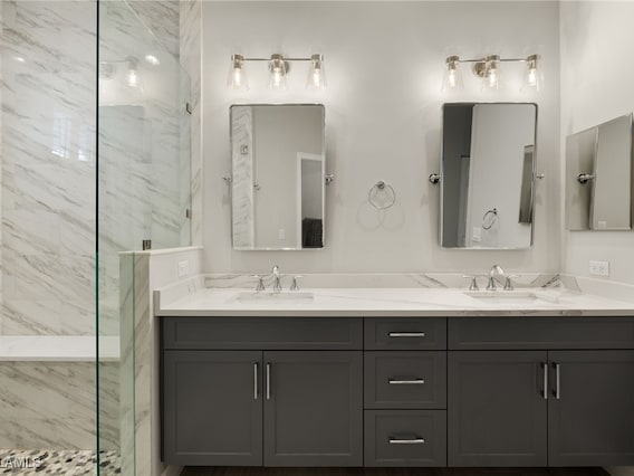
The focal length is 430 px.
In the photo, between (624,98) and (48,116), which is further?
(48,116)

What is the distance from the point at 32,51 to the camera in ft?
8.84

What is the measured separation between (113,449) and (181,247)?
1.02m

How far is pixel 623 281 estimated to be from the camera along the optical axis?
78.8 inches

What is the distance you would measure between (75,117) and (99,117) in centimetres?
143

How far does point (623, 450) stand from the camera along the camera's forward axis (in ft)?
6.11

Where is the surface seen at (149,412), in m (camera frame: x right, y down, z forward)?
(-0.71, 0.74, 1.82)

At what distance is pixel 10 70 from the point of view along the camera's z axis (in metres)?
2.68

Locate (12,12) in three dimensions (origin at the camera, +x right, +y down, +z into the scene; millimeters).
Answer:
(-1905, -1409, 2690)

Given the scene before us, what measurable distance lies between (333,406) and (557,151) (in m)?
1.96

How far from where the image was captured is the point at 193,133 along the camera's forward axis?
2.53 metres

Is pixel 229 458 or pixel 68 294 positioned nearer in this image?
pixel 229 458

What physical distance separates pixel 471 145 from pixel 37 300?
278 cm

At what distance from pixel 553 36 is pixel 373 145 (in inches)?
49.4

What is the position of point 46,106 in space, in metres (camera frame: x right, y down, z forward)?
(-1.68, -0.81, 2.67)

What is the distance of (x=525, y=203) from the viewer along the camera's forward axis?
8.11 ft

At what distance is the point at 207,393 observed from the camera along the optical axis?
6.24 ft

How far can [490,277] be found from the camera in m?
2.41

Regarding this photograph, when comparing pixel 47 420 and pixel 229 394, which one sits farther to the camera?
pixel 47 420

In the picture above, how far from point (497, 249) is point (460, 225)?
277mm

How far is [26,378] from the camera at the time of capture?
7.75 ft
